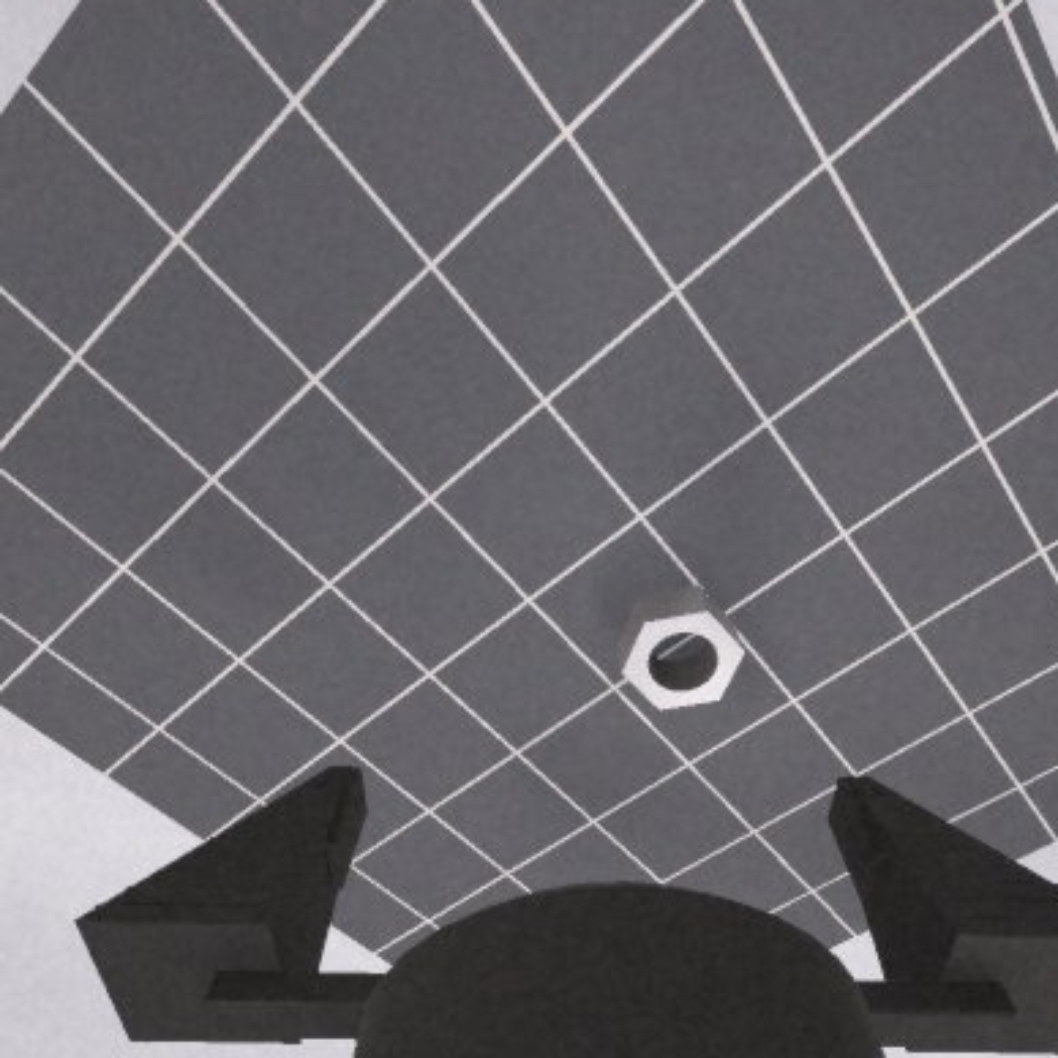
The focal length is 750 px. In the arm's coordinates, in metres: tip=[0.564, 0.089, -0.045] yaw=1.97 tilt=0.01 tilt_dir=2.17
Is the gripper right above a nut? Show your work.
Nut: pixel (688, 672)
Going straight down, the gripper lands at: (592, 694)
Offset right in the picture ≈ 0.023 m
Offset up in the picture ≈ 0.011 m
Picture right, in the arm's axes = (cos(yaw), sin(yaw)) = (cos(1.97), sin(1.97)) = (-0.389, 0.921)
Picture up, in the arm's axes = (-sin(yaw), cos(yaw)) = (-0.921, -0.389)
Move = offset right × picture right + offset up × picture up = 0.023 × (-0.389, 0.921) + 0.011 × (-0.921, -0.389) = (-0.019, 0.017) m
New position = tip + move = (0.564, 0.089) + (-0.019, 0.017) = (0.545, 0.106) m
Length of the move = √((-0.019)² + 0.017²) = 0.025 m
Lined up (within 0.02 m)? 0.025 ≥ 0.02, so no
